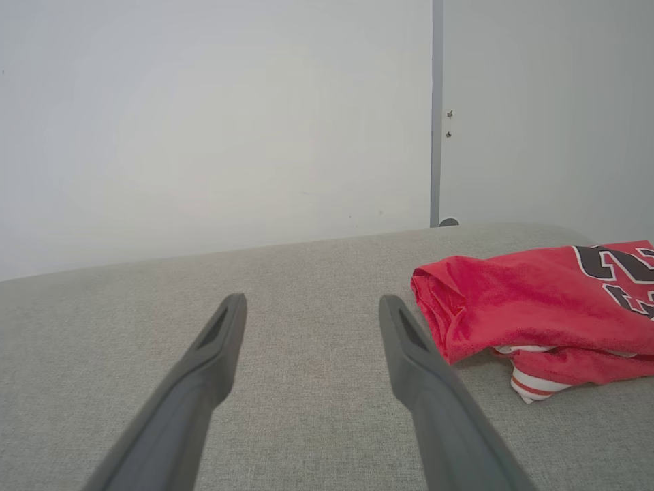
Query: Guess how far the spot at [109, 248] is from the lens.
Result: 74.4 cm
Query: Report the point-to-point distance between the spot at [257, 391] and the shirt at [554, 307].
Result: 25.1 cm
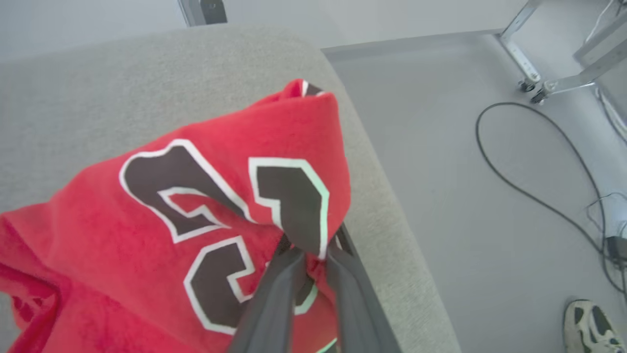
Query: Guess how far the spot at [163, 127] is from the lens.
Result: 22.5 cm
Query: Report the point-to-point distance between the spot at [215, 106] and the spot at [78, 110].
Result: 13.4 cm
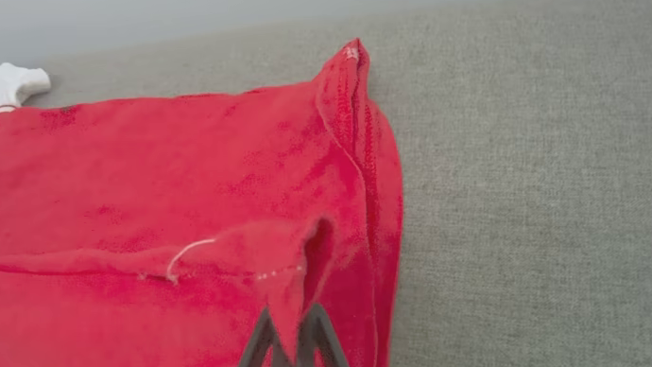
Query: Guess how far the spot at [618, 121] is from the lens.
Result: 22.0 cm
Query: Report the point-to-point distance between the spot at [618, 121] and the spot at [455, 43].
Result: 10.0 cm
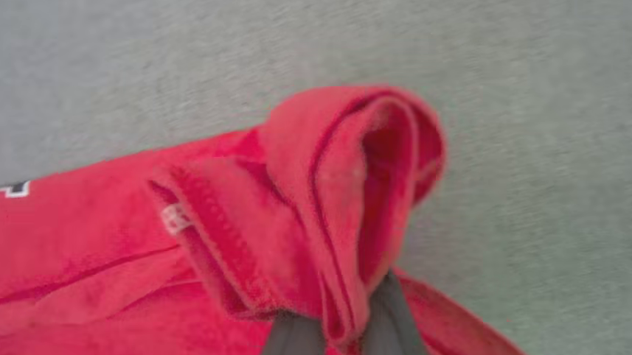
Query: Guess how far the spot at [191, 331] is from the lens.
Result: 16.9 cm
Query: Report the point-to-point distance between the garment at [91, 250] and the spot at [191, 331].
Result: 6.7 cm
